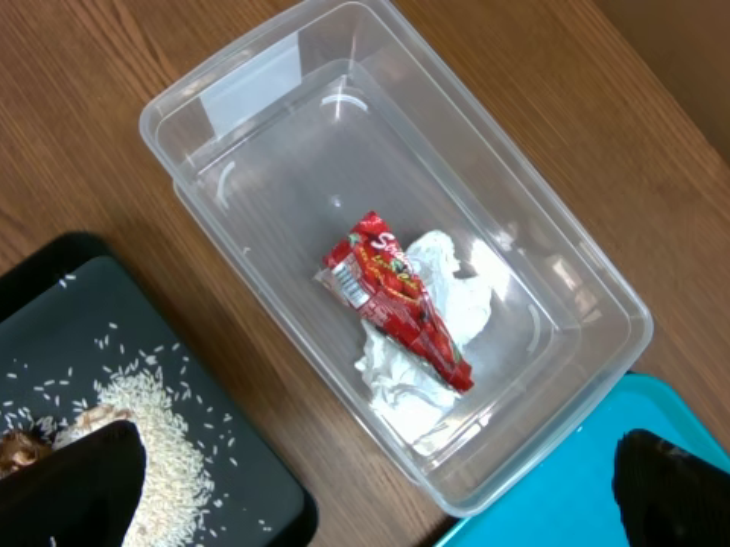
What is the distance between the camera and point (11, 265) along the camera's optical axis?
1.234 ft

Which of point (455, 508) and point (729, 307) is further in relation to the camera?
point (729, 307)

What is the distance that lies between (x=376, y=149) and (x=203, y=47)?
0.562ft

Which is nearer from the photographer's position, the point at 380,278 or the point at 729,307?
the point at 380,278

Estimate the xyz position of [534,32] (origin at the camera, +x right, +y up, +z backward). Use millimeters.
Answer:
(162, 231, -465)

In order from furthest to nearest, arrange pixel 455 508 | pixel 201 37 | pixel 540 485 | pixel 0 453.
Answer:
1. pixel 201 37
2. pixel 540 485
3. pixel 0 453
4. pixel 455 508

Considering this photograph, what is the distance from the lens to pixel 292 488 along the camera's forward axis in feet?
1.219

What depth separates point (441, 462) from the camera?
1.271 feet

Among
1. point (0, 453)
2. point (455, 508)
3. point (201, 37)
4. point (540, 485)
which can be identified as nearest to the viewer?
point (455, 508)

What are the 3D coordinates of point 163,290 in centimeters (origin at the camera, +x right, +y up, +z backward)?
(-15.5, -1.4, -38.6)

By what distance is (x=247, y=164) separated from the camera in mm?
405

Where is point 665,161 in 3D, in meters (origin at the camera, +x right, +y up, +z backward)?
(0.286, 0.107, -0.458)

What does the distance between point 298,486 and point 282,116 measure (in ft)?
0.966

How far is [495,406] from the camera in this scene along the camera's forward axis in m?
0.399

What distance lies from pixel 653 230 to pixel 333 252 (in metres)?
0.303

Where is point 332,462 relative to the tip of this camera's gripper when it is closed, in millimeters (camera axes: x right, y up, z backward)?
(-27, -111, -284)

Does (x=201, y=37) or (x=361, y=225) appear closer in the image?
(x=361, y=225)

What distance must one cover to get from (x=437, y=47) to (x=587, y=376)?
1.031 ft

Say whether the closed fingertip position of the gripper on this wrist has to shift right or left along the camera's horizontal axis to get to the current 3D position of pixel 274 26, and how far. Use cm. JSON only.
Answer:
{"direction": "left", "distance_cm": 6.1}

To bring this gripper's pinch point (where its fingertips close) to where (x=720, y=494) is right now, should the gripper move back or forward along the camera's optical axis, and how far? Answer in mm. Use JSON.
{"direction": "back", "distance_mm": 29}

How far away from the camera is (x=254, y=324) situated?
39.0cm

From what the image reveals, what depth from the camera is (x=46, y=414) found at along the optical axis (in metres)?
0.359

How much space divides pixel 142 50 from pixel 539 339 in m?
0.412

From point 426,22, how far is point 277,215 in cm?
23.1

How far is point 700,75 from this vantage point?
0.441 m

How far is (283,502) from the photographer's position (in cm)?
36.9

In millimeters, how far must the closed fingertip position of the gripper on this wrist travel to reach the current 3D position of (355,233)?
254
